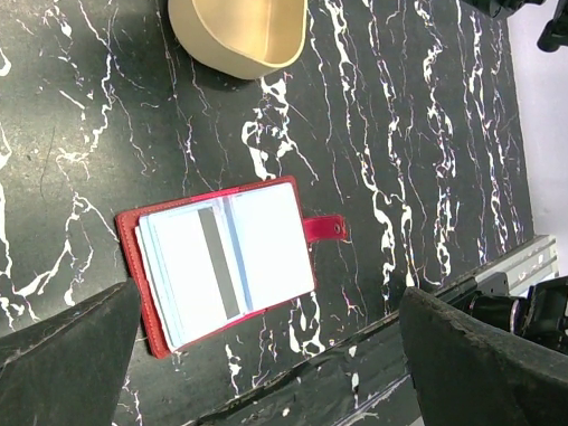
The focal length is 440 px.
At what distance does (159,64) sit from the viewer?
0.319m

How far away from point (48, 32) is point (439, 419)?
11.71 inches

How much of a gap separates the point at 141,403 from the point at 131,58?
0.781 feet

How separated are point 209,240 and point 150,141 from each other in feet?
0.270

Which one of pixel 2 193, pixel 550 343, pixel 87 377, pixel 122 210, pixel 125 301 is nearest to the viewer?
pixel 87 377

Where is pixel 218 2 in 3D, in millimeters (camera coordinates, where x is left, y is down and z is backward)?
(52, -165, -351)

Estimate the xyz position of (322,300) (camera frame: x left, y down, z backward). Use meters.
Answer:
(-0.036, 0.082, -0.407)

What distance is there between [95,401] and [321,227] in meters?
0.297

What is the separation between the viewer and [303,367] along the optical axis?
390mm

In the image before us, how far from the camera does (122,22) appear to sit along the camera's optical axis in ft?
0.997

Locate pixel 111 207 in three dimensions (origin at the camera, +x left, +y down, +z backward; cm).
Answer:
(11.5, -0.4, -28.9)

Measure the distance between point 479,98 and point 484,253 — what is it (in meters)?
0.215

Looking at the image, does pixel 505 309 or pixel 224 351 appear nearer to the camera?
pixel 224 351

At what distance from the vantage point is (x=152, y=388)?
29.7 centimetres

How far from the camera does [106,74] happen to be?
0.294 metres

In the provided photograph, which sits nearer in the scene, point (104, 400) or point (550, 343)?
point (104, 400)

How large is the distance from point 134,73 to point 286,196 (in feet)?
0.488

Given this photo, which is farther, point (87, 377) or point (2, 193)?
point (2, 193)

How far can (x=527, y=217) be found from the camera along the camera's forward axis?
705 millimetres

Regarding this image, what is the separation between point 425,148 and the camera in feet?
1.741

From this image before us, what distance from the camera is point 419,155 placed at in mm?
523

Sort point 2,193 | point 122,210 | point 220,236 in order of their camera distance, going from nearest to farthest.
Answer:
1. point 2,193
2. point 122,210
3. point 220,236

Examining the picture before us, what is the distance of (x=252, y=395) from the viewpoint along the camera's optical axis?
35.2 cm
